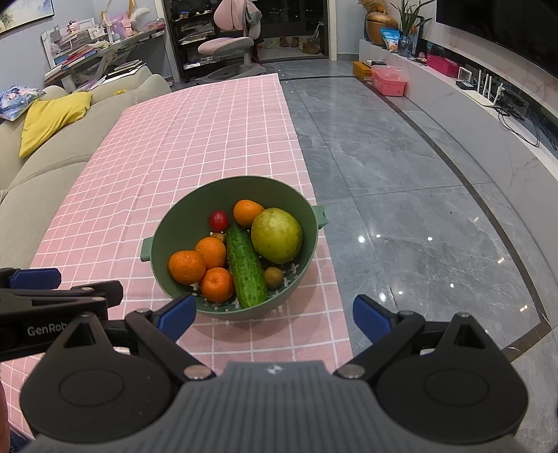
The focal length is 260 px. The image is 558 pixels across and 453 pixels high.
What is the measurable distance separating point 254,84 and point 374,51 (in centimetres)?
183.3

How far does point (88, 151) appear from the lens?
713 millimetres

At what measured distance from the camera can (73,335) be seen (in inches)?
2.48

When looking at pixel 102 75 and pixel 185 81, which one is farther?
pixel 185 81

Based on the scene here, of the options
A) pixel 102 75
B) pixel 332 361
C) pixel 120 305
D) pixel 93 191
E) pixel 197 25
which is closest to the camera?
pixel 332 361

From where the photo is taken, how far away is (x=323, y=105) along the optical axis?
1.561 m

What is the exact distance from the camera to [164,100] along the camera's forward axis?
2.804 feet

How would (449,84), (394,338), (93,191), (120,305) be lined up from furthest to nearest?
(449,84) → (93,191) → (120,305) → (394,338)

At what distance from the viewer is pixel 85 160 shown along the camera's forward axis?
2.263 ft

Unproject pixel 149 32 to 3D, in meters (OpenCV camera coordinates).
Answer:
(-1.075, -1.712, 1.513)

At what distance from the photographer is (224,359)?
27.4 cm

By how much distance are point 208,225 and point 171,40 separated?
266.2 cm

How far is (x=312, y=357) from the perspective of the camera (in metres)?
0.270

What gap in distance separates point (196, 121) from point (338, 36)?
2514mm

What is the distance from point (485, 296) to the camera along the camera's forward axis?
66.2cm

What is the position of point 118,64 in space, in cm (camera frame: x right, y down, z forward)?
(-128.0, -138.0, 149.0)

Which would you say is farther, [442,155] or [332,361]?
[442,155]

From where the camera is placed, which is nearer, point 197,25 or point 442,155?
point 442,155

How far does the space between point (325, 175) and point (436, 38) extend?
5.259ft

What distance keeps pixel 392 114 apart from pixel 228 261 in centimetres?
161.0

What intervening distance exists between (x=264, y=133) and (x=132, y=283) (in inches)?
16.99

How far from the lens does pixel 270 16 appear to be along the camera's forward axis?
8.870 ft

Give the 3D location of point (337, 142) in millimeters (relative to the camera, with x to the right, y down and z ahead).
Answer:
(315, -475, 1259)
